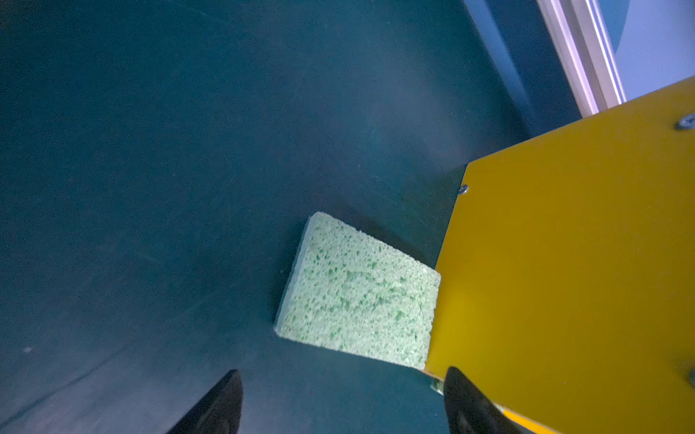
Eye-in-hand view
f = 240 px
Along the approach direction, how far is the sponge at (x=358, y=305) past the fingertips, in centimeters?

Approximately 5.8 centimeters.

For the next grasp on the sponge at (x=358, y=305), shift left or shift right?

Hmm, right.

